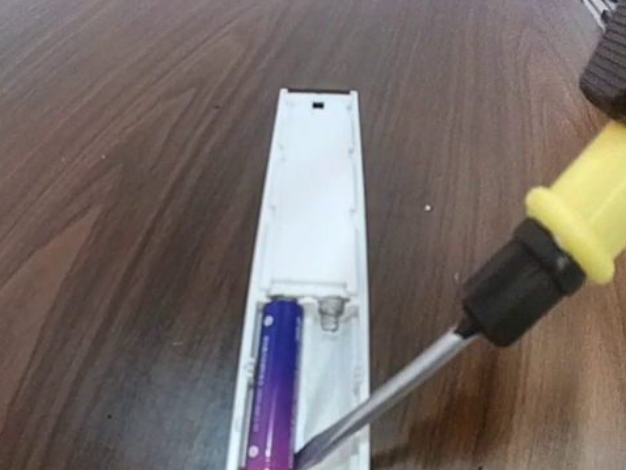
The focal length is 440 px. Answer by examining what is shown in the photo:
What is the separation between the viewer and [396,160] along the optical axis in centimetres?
17.5

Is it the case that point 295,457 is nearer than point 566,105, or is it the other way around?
point 295,457

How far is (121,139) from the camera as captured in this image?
17.6 centimetres

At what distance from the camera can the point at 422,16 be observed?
0.28m

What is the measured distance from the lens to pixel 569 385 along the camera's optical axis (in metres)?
0.12

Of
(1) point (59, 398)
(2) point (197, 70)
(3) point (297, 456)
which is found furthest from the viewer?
(2) point (197, 70)

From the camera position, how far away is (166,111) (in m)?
0.19

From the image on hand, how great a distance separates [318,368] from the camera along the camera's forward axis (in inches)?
3.87

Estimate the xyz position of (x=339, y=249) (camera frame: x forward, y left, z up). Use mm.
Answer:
(114, -7, -4)

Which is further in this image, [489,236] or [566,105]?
[566,105]

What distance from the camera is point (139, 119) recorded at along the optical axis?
0.18m

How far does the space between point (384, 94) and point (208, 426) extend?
0.17 m

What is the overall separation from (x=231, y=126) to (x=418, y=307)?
109 millimetres

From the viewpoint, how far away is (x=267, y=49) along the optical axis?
232 mm

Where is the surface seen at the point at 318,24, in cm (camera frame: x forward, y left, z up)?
(25.9, -0.5, 13.4)

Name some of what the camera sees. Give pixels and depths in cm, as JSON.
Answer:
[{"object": "dark wooden table", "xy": [56, 212], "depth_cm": 14.7}, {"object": "yellow-handled screwdriver", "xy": [592, 200], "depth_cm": 5.5}, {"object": "remote control", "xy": [311, 279], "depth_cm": 10.8}]

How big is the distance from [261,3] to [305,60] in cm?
9.5

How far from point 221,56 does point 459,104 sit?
0.13 meters
